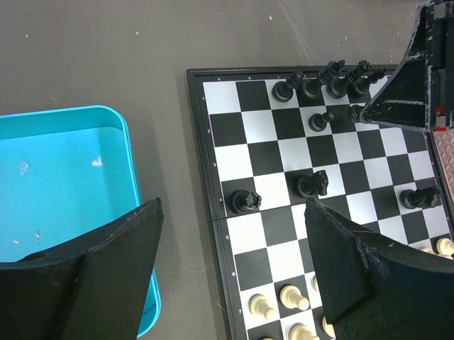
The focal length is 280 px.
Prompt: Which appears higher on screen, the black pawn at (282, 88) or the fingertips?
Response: the black pawn at (282, 88)

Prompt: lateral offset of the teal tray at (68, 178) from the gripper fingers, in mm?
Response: left by 154mm

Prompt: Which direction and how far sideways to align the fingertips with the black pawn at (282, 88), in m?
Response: right by 0.054m

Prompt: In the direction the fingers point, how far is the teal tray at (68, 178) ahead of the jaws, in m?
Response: approximately 0.077m

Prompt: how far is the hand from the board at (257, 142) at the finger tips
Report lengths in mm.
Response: approximately 157mm

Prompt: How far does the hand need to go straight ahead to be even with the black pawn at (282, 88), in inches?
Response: approximately 7.1in

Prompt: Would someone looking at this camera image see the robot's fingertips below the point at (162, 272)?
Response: no

